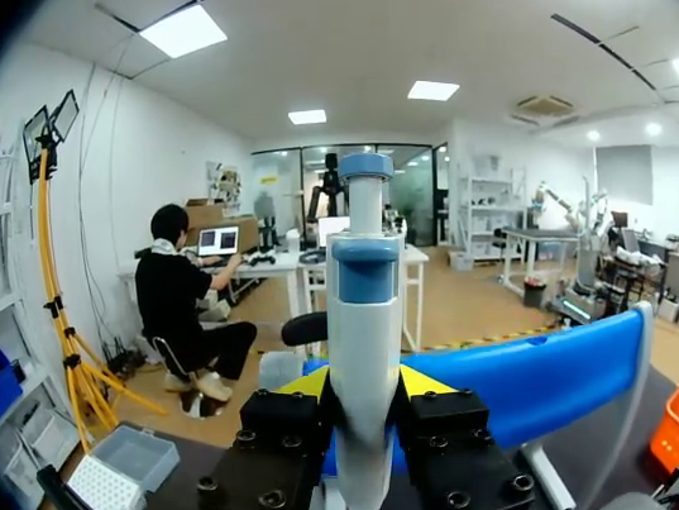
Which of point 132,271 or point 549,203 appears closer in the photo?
point 132,271

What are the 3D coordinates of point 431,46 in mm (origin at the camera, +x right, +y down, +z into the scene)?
(825, -2036, 1896)

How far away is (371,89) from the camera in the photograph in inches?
123.74

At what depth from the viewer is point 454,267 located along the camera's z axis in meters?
3.929

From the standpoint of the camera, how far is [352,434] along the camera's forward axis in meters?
0.088

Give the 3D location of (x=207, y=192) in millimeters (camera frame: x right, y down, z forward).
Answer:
(-2016, -954, 3685)

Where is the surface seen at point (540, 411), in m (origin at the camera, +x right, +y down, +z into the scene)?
(0.118, 0.093, 0.106)

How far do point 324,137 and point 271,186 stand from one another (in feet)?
5.124

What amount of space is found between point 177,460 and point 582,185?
6589 millimetres

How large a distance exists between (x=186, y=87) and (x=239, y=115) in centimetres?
144.1

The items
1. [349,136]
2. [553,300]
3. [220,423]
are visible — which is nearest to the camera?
[220,423]

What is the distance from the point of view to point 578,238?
5.977ft

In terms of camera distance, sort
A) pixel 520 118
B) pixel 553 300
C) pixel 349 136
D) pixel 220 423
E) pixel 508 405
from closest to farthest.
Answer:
pixel 508 405
pixel 220 423
pixel 553 300
pixel 520 118
pixel 349 136

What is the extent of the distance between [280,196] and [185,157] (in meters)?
2.792

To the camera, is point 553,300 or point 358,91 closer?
point 553,300

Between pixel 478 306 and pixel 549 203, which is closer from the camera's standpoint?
pixel 478 306

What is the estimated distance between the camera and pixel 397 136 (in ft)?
17.341

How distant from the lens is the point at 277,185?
18.485 feet

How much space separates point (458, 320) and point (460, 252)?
2.161m

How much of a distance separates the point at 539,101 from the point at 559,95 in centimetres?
37.2

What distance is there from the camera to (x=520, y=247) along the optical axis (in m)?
4.013

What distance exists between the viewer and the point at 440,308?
2592 millimetres

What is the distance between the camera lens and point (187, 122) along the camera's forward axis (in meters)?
2.917
